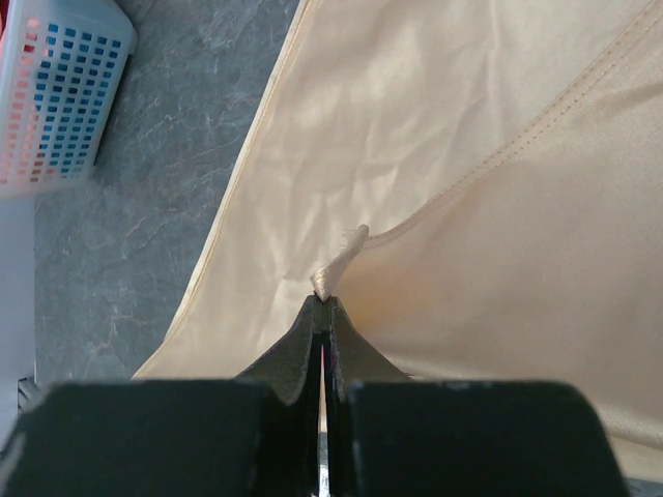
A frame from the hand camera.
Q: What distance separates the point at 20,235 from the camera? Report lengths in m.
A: Approximately 0.62m.
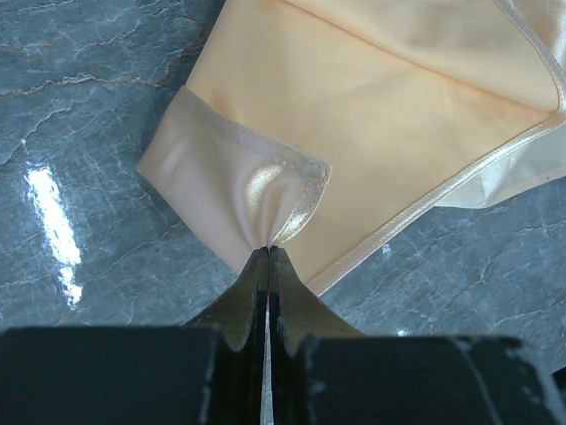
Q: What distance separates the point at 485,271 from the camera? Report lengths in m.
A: Approximately 0.30m.
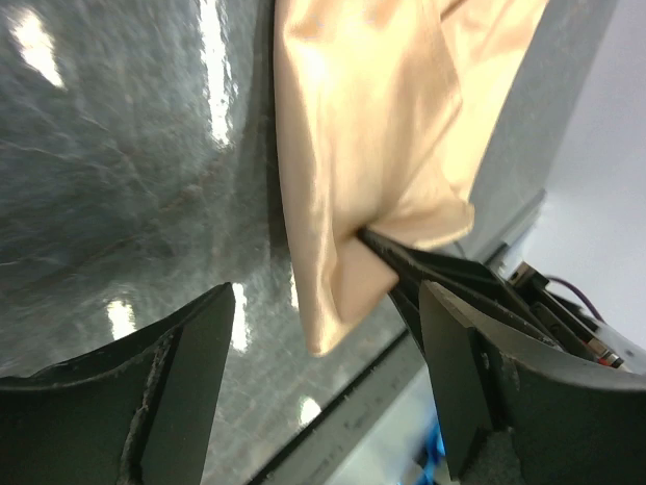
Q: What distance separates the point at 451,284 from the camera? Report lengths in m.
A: Approximately 0.19m.
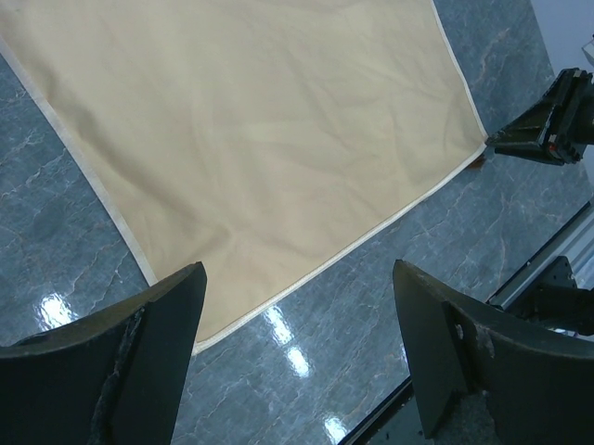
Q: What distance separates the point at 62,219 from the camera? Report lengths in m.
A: Approximately 0.29m.
